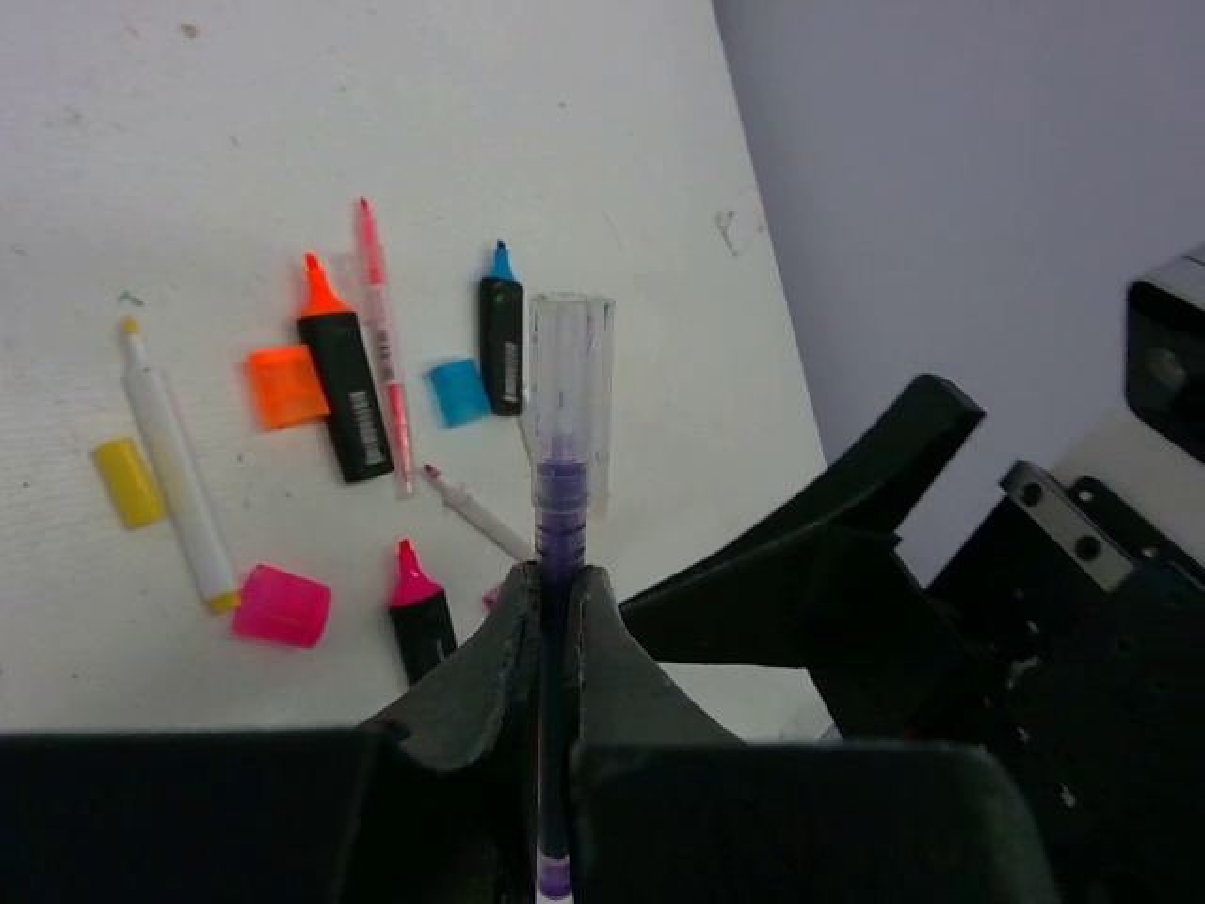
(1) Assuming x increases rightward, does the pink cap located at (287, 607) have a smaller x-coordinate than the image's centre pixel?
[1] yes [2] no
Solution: 1
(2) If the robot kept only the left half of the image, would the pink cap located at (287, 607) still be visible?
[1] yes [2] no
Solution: 1
